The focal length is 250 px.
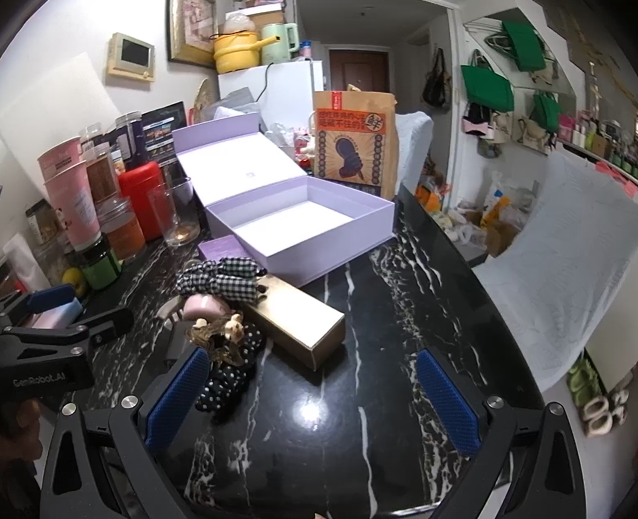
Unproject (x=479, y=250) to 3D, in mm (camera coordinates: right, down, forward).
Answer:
(1241, -85, 1669)

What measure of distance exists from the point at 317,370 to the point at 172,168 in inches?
21.28

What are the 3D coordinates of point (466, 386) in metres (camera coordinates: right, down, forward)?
(0.054, 0.045, 0.072)

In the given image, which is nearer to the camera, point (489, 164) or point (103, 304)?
point (103, 304)

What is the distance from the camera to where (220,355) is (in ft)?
0.609

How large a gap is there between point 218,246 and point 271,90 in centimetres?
106.6

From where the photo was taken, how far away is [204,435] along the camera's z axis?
0.151 m

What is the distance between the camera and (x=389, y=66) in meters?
2.925

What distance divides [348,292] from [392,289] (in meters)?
0.054

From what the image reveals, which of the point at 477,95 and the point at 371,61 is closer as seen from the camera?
the point at 477,95

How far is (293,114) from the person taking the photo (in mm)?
1070

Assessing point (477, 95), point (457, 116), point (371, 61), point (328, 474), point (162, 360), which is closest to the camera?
point (328, 474)

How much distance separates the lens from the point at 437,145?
6.921 ft

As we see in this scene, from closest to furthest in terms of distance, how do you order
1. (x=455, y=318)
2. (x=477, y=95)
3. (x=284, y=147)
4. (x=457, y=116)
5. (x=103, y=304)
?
(x=455, y=318)
(x=103, y=304)
(x=284, y=147)
(x=477, y=95)
(x=457, y=116)

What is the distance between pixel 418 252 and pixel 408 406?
24.1 cm

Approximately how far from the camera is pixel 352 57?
9.666 feet

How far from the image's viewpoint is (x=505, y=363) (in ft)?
0.614

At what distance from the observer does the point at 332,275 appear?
1.051 feet

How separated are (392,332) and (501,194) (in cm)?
207.6

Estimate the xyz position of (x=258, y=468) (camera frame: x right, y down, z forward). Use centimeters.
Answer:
(-4.3, 15.0, 13.3)

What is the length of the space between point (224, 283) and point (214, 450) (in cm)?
14.8

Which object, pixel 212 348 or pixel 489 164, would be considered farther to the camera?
pixel 489 164

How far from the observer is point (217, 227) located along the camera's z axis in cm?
37.4
